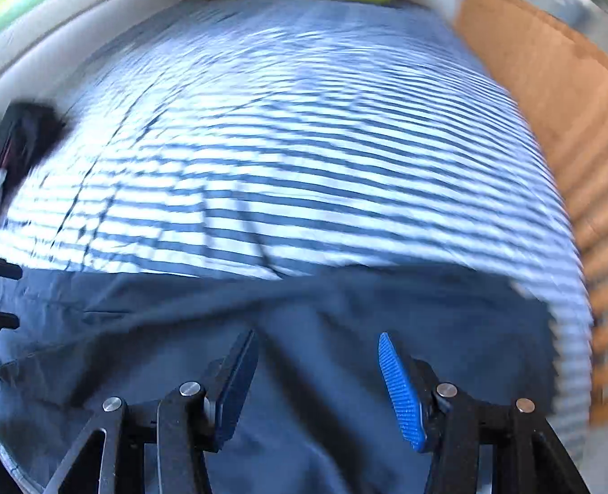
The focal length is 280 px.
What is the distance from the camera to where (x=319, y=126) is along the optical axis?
325 mm

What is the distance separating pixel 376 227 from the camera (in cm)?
25.8

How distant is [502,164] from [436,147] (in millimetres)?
120

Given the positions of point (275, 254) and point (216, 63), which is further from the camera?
point (216, 63)

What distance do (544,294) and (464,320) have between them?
5.39 inches

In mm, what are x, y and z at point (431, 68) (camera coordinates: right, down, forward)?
(261, -384, 460)

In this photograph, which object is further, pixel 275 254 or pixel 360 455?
pixel 275 254

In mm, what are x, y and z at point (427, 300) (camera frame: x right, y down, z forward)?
(106, 45, 221)

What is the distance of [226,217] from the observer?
254 millimetres

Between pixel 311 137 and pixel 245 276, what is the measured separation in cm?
18.5

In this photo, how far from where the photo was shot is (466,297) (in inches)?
8.81

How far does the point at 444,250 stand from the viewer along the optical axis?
0.820 feet

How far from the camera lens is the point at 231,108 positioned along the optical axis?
0.339 meters

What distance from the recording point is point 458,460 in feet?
0.134

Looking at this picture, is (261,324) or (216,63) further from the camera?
(216,63)

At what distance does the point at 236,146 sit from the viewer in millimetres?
301

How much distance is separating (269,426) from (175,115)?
38.6 cm

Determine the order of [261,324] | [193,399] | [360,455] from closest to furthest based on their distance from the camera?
[193,399] → [360,455] → [261,324]

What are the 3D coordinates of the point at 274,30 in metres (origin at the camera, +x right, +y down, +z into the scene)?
(-0.079, -0.519, 0.521)

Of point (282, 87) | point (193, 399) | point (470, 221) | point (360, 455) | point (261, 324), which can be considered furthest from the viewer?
point (282, 87)

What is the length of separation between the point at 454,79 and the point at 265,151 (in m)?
0.452

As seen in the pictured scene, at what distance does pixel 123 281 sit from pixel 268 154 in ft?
0.648

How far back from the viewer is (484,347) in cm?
19.5
